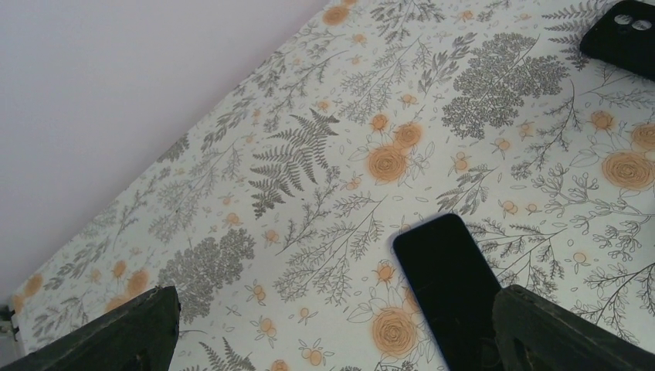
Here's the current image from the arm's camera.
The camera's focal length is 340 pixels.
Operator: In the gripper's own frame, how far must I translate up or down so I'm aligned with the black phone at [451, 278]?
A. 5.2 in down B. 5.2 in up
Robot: A
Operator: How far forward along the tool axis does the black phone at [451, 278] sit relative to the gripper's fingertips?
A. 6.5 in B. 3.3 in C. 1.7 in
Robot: A
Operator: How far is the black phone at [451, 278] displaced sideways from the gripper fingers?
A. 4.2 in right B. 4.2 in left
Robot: A
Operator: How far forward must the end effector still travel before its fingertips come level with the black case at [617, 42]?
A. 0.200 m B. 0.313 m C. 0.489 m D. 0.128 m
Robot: B
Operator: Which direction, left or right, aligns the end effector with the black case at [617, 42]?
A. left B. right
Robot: B
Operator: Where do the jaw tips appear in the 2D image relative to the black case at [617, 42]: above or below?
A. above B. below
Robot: B
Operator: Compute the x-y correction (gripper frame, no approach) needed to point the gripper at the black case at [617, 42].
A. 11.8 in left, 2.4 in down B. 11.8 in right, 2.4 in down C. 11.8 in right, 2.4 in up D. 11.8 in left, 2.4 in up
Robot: C
